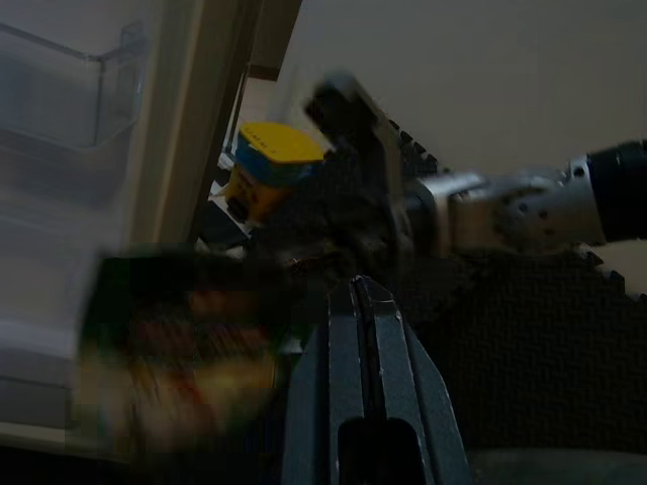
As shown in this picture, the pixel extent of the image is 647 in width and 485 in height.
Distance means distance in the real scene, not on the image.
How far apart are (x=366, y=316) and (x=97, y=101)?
0.258 metres

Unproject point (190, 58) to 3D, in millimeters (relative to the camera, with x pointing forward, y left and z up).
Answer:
(273, 91, 126)

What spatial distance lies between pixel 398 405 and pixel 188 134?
0.297 meters

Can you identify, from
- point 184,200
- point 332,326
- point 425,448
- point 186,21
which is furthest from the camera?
point 184,200

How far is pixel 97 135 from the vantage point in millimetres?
277

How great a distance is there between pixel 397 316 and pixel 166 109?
0.272 metres

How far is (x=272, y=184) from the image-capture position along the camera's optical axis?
1180mm

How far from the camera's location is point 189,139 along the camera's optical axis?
0.318m

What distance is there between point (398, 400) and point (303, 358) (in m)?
0.022

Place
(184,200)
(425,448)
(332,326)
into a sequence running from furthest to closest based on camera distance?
1. (184,200)
2. (332,326)
3. (425,448)

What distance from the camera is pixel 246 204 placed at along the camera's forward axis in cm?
125.6

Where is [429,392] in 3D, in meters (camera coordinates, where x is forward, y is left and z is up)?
(0.070, -0.019, -0.027)

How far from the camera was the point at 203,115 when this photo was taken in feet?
1.028

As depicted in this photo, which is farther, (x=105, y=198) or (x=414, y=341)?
(x=105, y=198)

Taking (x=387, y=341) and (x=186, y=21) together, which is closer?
(x=387, y=341)

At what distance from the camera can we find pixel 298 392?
0.246ft

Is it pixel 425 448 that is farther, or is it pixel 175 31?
pixel 175 31

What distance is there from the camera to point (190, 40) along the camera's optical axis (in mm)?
266

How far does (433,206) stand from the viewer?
0.281 m

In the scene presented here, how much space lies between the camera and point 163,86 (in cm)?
28.4

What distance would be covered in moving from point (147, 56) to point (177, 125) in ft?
0.168

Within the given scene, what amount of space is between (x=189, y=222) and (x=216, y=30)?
0.582ft

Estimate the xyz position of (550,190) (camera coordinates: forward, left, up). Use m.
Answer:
(0.262, -0.150, 0.034)
